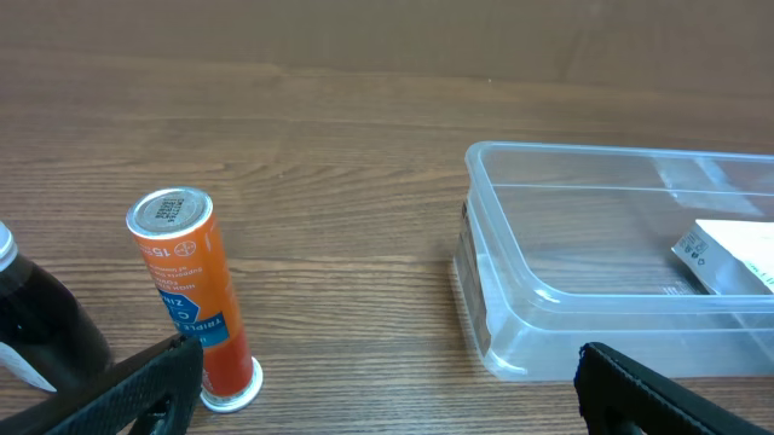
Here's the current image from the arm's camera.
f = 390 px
lateral offset of the dark bottle from the gripper fingers (cm)? My estimate is 15.1 cm left.
How far forward must the end effector still travel before its fingertips come level with the dark bottle (cm)? 6.1 cm from the fingertips.
